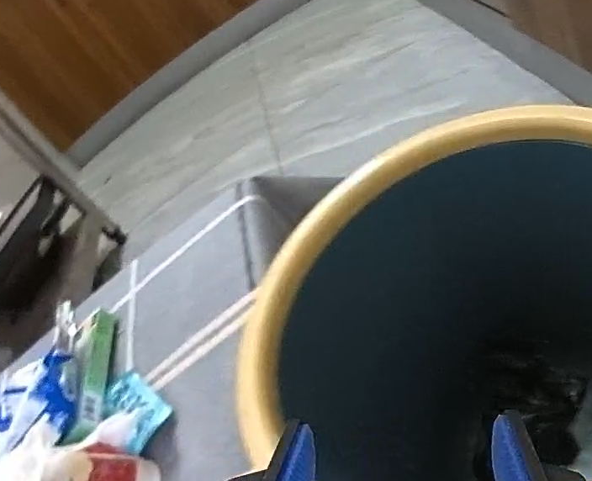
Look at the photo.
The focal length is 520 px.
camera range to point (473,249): 0.329m
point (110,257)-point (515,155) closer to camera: point (515,155)
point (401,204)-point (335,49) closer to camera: point (401,204)
